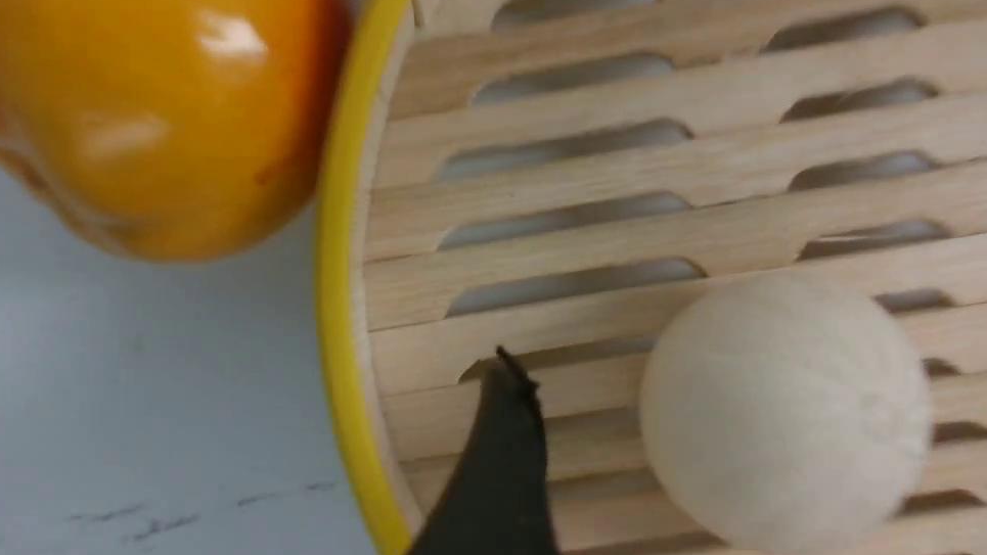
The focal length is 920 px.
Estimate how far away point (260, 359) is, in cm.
23.1
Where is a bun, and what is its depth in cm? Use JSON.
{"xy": [783, 412], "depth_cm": 16.1}
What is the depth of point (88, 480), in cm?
23.2
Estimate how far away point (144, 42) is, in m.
0.153
